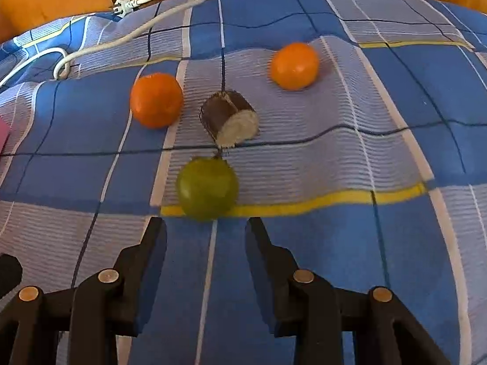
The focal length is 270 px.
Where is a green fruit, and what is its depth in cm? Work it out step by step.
Pixel: (207, 188)
Endpoints: (175, 188), (238, 188)
Span in pixels = 238 - 175 = 63 px
Actual span ≈ 3.3 cm
Depth = focal length × actual span / span in pixels = 270 × 3.3 / 63 = 14.1 cm
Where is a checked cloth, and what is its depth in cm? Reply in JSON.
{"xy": [410, 241], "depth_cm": 10.6}
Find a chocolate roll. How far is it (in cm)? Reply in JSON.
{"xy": [230, 119], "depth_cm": 15.7}
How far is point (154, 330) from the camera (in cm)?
11.2
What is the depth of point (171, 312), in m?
0.117
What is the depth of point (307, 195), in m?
0.141
